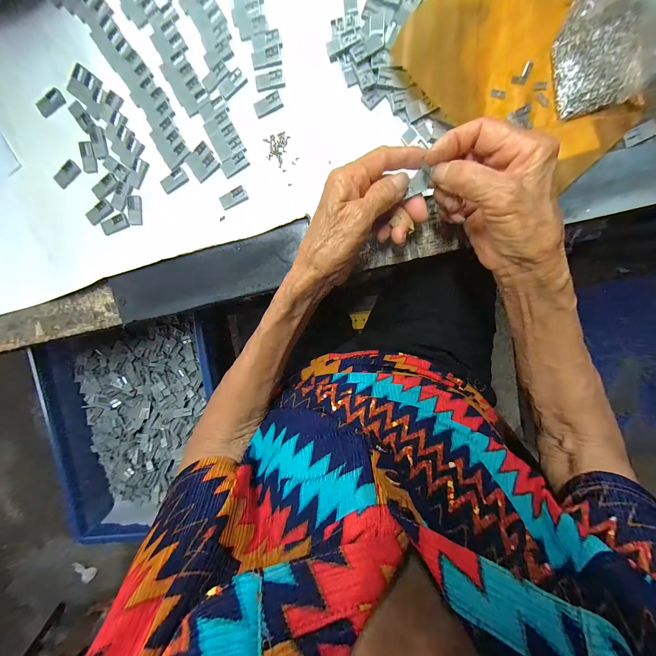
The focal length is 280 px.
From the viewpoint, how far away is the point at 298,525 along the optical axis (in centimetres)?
18.7

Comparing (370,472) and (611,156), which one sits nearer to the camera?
(370,472)

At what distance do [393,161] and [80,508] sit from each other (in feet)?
2.414

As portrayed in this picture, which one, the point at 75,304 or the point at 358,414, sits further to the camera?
the point at 75,304

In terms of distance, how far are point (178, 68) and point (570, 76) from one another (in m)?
0.355

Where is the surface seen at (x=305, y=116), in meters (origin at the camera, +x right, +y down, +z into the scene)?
(-0.021, -0.201, 0.264)

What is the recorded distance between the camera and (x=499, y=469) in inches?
8.71

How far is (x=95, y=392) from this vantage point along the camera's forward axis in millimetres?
503

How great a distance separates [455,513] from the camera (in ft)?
0.625

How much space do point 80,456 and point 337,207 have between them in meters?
0.642

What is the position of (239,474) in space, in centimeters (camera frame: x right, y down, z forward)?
(-7.0, 11.6, 22.0)

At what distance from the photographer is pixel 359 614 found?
0.125m

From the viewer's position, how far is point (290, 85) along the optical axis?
0.262 metres

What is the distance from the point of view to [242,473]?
22.2 centimetres

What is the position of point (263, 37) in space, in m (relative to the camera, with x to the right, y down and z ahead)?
(-0.060, -0.269, 0.257)

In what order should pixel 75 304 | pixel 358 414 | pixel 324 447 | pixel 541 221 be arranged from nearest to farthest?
pixel 541 221 < pixel 324 447 < pixel 358 414 < pixel 75 304

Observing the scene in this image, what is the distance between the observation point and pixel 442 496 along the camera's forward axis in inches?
7.89

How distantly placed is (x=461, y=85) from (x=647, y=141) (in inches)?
6.89

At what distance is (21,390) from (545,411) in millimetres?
873

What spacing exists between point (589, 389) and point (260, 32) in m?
0.428

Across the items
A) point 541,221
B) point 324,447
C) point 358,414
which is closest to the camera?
point 541,221

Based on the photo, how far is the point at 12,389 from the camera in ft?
1.769

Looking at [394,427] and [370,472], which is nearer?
[370,472]
